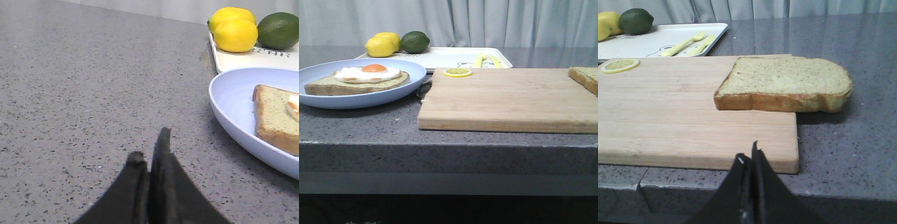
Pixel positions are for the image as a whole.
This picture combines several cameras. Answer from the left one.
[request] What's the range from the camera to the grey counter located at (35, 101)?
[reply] around 33.2 centimetres
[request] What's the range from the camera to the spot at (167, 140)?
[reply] around 12.9 centimetres
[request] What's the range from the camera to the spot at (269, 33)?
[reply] around 59.5 centimetres
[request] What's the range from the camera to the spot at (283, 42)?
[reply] around 59.7 centimetres
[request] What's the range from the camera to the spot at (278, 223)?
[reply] around 22.5 centimetres
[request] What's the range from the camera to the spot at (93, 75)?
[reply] around 40.9 centimetres
